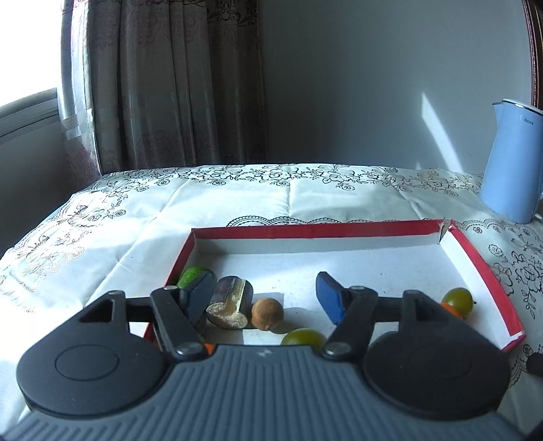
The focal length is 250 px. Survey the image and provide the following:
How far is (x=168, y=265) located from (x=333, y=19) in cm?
112.8

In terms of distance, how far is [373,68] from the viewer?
2.754 feet

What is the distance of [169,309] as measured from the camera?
0.081m

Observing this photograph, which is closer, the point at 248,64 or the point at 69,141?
the point at 69,141

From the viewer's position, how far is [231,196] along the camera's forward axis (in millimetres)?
417

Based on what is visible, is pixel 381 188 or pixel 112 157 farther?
pixel 112 157

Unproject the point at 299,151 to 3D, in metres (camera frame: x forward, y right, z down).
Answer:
(1.193, 0.167, -0.306)

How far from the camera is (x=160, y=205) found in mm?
402

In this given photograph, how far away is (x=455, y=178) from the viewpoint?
0.474 meters

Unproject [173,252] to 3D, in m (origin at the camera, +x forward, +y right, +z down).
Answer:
(0.291, -0.110, 0.045)

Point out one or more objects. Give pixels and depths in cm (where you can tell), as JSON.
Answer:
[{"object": "small round brown fruit", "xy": [267, 314], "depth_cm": 18.4}, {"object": "cut brown chunk", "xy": [229, 304], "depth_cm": 18.6}, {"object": "green fruit", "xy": [192, 275]}, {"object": "shallow red box", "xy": [305, 231], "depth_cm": 27.5}, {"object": "green tomato", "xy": [303, 337], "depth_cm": 15.5}]

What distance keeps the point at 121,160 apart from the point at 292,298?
0.643 meters

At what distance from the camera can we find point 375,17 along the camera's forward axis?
723 millimetres

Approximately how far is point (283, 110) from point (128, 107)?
757 mm

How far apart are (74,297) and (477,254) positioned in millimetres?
452

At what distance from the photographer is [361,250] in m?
0.275

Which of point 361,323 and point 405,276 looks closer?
point 361,323

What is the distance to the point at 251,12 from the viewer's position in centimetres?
93.6
